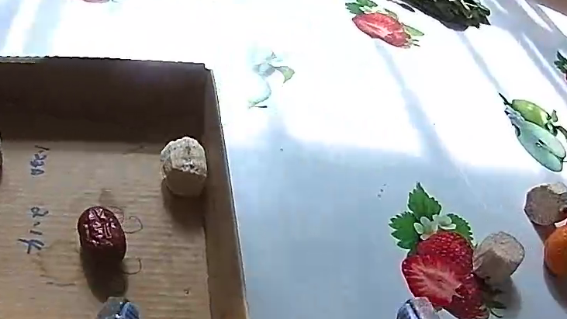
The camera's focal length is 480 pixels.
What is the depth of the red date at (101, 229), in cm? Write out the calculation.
Real size ~ 2.6 cm
Edges: (101, 206), (101, 261)
Apparent size = 261 - 206 = 55 px
Depth = focal length * real size / apparent size = 480 * 2.6 / 55 = 22.7 cm
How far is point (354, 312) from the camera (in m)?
0.231
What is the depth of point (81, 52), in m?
0.321
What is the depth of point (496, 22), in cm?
50.0
